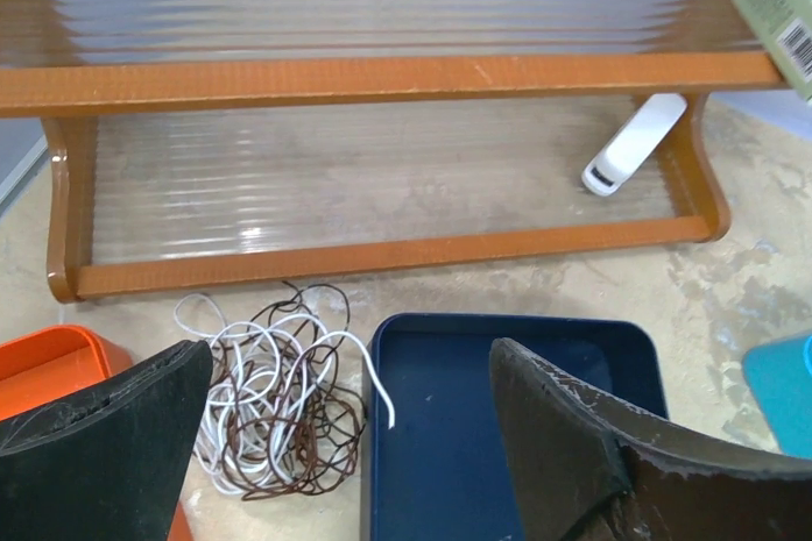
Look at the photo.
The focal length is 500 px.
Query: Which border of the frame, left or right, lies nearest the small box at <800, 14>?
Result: Right
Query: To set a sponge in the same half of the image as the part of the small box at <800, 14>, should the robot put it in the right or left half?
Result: Right
